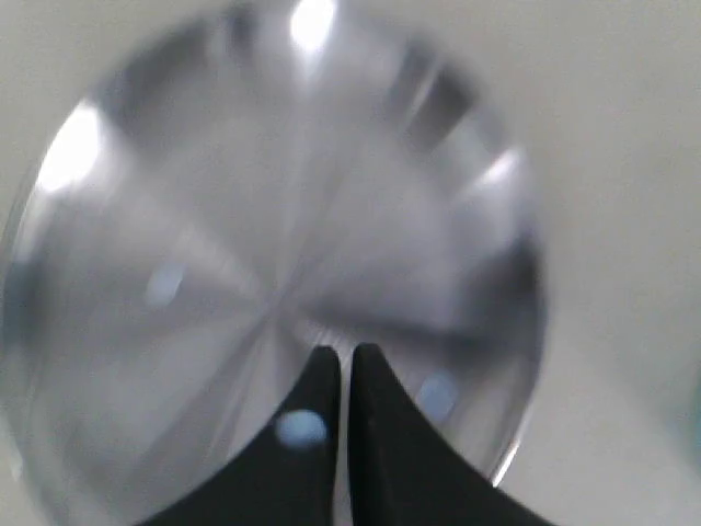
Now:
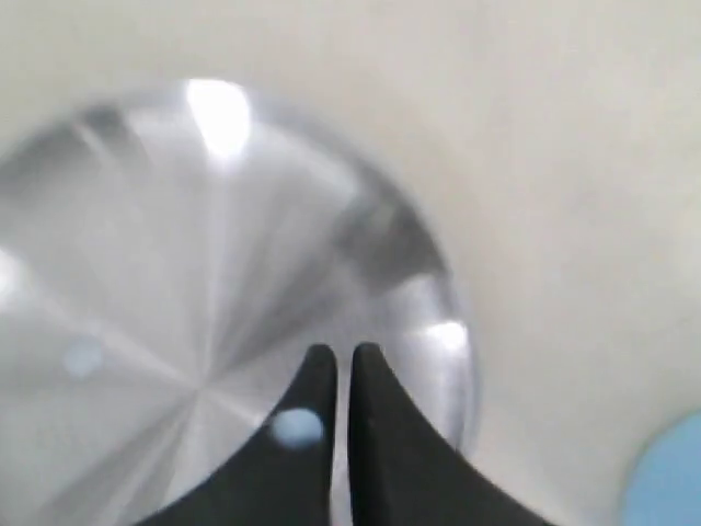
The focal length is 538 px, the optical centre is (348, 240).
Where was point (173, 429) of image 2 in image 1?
[254, 347]
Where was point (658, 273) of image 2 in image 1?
out of view
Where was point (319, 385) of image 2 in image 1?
on the gripper
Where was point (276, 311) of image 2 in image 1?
[344, 228]
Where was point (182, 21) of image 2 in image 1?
out of view
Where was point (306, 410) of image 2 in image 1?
on the gripper
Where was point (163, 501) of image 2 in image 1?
[250, 418]
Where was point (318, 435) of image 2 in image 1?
on the gripper
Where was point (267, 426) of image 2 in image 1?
on the gripper
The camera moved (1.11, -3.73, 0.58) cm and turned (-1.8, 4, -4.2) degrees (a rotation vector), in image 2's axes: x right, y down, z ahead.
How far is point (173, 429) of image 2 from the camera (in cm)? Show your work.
Match in image 1: (254, 347)
Lens distortion: small
Without the rotation = (254, 347) rotated by (1.8, -4, 4.2) degrees = (208, 322)
Parallax in y = 322 - 429 = -107 px
Pixels from centre = 322 - 240 = 82 px
Depth = (focal length · move down - pixels from centre · move ahead) / parallax = (538 · (-3.73) - 82 · 0.58) / (-107) = (-2006.74 - 47.56) / (-107) = -2054.3 / (-107) = 19.2 cm
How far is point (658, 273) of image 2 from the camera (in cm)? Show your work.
Match in image 1: out of view, so can't triangulate
Depth by eye ≈ 20.3 cm
